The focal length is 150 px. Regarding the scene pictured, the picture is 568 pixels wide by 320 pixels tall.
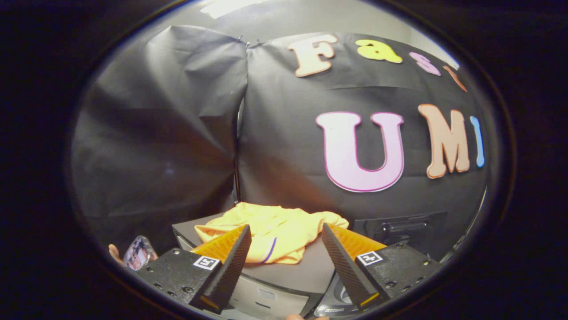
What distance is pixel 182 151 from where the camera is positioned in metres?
0.387

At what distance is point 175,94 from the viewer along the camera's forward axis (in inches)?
12.99

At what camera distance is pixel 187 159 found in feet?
1.332

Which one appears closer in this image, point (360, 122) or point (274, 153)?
point (360, 122)

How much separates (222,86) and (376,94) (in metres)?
0.597

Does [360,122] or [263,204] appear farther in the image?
[263,204]

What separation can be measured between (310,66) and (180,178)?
2.171 feet

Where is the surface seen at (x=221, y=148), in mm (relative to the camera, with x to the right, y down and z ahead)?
(-250, -75, 510)

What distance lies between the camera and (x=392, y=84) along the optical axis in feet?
1.103

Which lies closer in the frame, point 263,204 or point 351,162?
point 351,162

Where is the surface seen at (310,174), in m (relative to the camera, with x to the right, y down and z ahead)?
(0.070, 0.031, 0.430)

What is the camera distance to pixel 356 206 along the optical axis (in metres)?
0.385

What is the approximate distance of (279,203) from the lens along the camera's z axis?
1.567 feet

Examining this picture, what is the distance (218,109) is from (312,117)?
0.355 m

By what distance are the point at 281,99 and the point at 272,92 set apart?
58 mm

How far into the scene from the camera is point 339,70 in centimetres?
40.6

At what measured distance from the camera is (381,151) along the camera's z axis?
1.198ft
